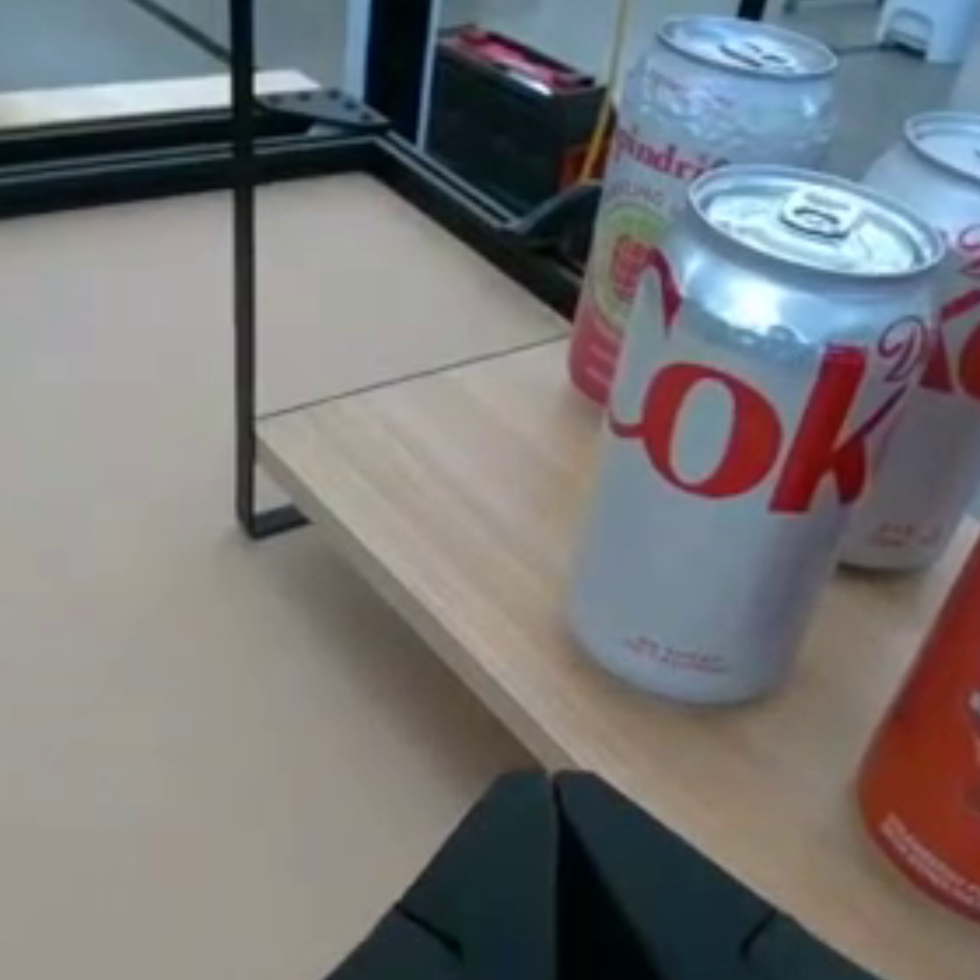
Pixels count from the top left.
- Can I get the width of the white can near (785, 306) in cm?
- 6.0cm
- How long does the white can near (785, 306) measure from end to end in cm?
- 12.8cm
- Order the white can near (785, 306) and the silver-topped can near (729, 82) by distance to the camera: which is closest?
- the white can
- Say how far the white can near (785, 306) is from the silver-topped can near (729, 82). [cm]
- 13.7cm
